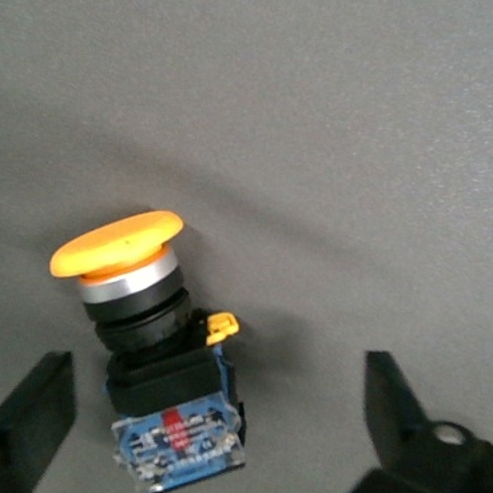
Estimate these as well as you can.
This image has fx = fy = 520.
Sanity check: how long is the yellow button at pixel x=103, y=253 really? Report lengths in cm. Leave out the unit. 3.9
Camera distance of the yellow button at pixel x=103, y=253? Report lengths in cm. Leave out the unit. 14.1
